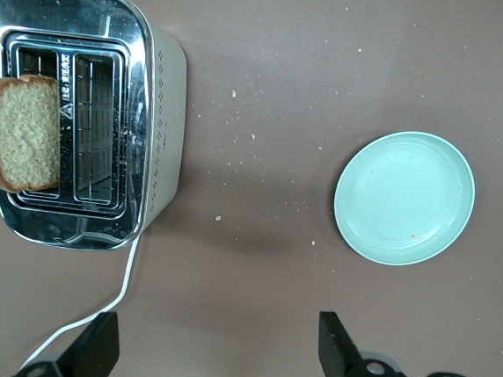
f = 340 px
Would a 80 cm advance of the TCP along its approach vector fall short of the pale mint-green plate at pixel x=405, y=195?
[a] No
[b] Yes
a
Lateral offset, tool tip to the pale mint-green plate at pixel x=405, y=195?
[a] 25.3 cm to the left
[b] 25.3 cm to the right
b
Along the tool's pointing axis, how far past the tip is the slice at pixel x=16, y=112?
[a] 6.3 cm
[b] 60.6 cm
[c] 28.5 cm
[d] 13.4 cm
d
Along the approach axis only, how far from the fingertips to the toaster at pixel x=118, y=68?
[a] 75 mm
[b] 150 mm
b
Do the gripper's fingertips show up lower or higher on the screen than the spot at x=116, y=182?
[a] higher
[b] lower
b
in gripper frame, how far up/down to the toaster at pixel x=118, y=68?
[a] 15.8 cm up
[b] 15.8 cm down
a
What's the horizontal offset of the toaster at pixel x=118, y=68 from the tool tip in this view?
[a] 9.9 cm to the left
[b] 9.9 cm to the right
a
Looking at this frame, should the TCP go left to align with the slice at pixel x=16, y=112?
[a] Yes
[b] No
a
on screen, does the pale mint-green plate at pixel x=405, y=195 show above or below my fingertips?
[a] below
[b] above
b
